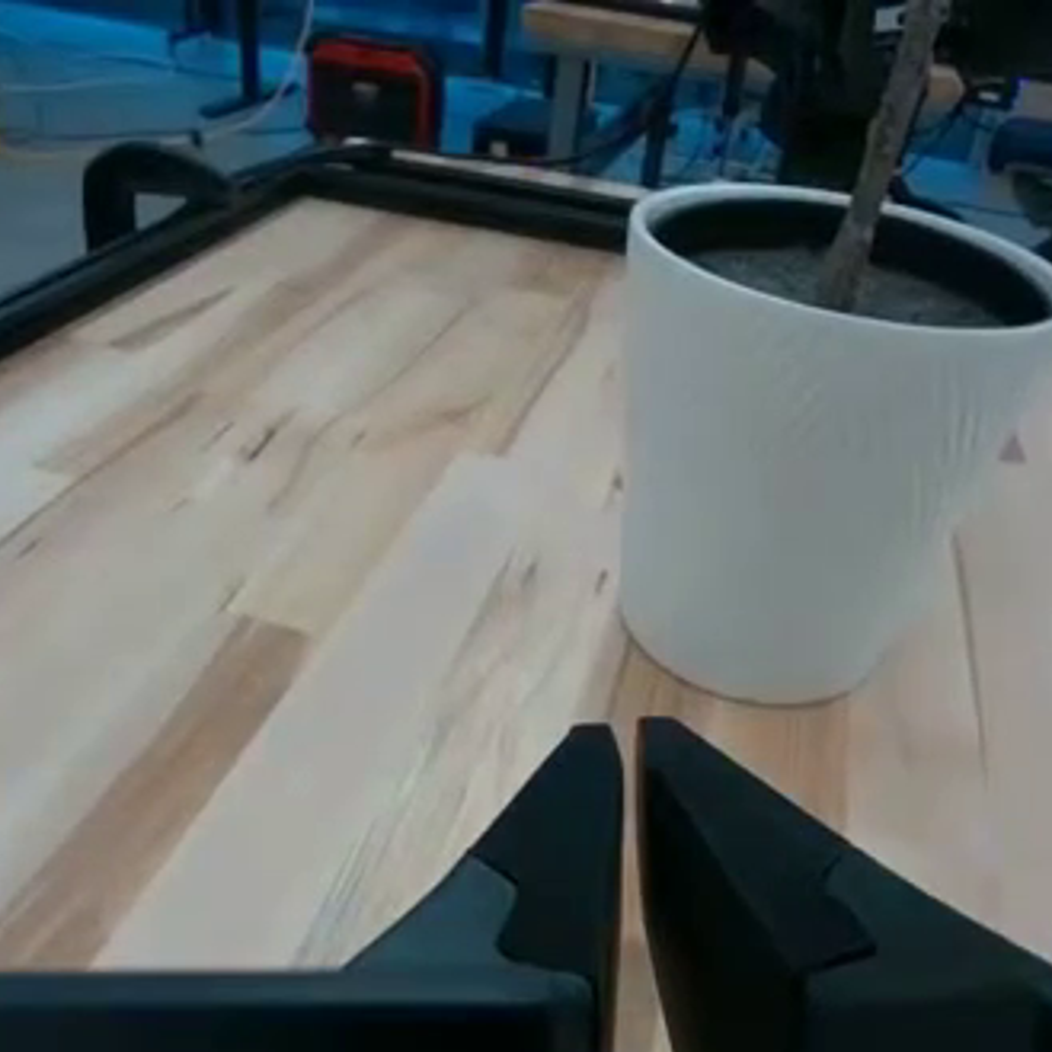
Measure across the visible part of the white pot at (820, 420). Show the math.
Actual size ≈ 10.7 cm
Edge pixels: (628, 439), (999, 452)
Size in pixels = √((999 - 628)² + (452 - 439)²) = 371 px
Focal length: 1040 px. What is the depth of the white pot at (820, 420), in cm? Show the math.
Depth = focal length × actual size / size in pixels = 1040 × 10.7 / 371 = 30.0 cm
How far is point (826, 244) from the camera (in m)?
0.369
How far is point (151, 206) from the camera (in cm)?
67.3
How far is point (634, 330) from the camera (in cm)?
30.6
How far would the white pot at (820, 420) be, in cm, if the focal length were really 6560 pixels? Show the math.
Depth = focal length × actual size / size in pixels = 6560 × 10.7 / 371 = 189.2 cm
